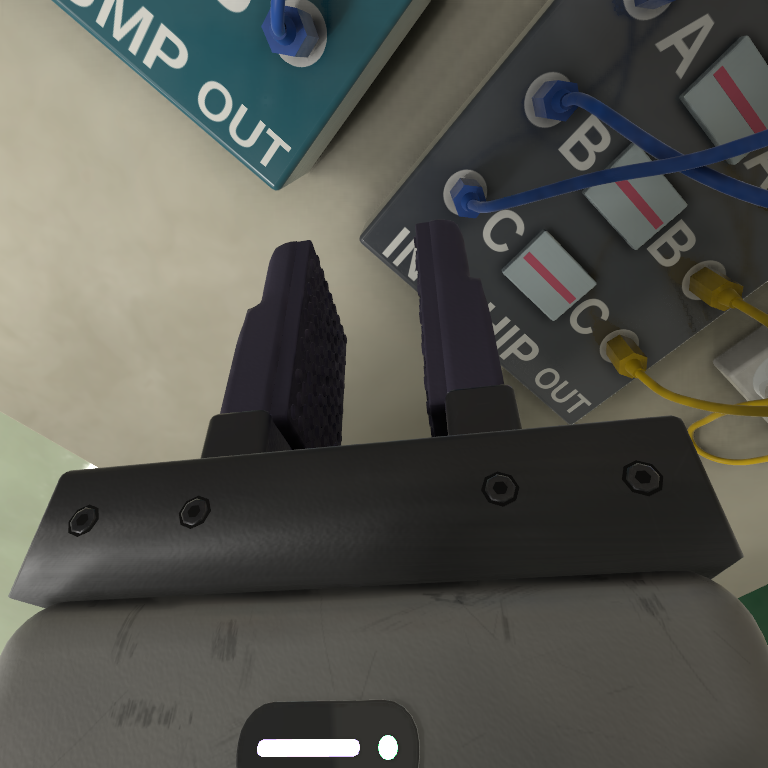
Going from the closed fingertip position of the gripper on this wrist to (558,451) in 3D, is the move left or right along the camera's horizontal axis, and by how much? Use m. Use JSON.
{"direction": "right", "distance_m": 0.026}

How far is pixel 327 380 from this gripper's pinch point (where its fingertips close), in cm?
3.1

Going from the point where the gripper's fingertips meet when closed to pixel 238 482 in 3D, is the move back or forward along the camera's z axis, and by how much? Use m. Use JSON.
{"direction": "back", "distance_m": 0.059}

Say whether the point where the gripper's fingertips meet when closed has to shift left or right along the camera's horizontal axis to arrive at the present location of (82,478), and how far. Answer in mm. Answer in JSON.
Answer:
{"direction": "left", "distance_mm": 46}

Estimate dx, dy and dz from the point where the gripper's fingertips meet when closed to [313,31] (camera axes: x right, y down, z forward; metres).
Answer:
(-0.023, -0.098, 0.038)

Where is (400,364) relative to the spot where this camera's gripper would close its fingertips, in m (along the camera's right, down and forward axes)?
(0.013, 0.013, 0.185)

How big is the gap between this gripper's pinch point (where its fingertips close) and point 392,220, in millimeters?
119

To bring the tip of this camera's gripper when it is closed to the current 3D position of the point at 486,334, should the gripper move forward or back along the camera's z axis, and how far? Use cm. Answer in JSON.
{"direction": "back", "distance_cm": 4.2}

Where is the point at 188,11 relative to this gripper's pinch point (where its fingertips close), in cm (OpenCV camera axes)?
(-6.9, -10.9, 4.3)

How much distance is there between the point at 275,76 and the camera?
0.181 m

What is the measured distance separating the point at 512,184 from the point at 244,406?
0.188 m

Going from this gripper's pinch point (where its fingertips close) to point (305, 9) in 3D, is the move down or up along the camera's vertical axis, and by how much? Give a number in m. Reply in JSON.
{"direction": "up", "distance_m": 0.108}

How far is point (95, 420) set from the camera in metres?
0.352

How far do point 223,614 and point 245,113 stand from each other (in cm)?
19.0

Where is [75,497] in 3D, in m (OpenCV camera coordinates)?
(-0.048, 0.018, 0.073)

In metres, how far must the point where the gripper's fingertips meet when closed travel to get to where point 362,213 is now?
0.155

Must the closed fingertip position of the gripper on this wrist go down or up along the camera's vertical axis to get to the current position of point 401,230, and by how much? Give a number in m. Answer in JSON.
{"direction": "up", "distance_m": 0.051}

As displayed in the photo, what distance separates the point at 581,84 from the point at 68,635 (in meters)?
0.246

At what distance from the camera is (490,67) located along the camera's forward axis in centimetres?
22.9

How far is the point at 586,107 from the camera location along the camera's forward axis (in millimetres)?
157
